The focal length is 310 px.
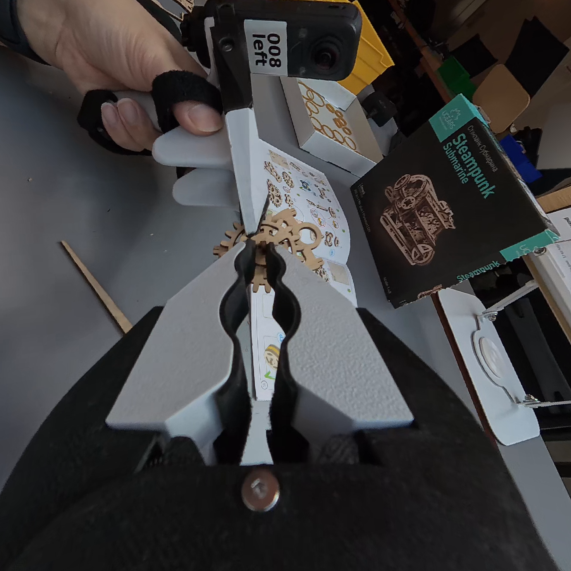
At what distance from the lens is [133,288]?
209 millimetres

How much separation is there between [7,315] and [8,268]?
0.028 meters

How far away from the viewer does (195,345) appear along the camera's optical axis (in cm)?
8.1

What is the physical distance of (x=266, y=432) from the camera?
229 millimetres

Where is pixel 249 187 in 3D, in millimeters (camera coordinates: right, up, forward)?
(-19, 50, 154)

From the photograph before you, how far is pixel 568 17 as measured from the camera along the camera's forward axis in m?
4.599

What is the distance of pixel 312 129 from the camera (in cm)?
41.4

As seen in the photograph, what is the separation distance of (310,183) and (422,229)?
0.146 meters

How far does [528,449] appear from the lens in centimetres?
46.8

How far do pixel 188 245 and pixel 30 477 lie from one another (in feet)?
0.696

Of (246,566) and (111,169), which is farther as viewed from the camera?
(111,169)

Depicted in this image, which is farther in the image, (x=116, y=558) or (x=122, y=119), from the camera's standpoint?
(x=122, y=119)

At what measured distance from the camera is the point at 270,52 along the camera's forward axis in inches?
8.73

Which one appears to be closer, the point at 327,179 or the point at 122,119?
the point at 122,119

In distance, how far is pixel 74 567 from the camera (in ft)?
0.139

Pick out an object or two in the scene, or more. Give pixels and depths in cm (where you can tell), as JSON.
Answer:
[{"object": "black kit box", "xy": [449, 199], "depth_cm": 35.8}, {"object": "thin wooden stick", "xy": [95, 287], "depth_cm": 19.0}, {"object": "white box", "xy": [328, 126]}, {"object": "light wooden assembly", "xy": [289, 233], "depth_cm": 16.3}]

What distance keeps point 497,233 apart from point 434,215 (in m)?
0.069

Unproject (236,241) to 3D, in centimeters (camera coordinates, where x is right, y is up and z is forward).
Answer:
(-2.6, 2.4, 16.1)
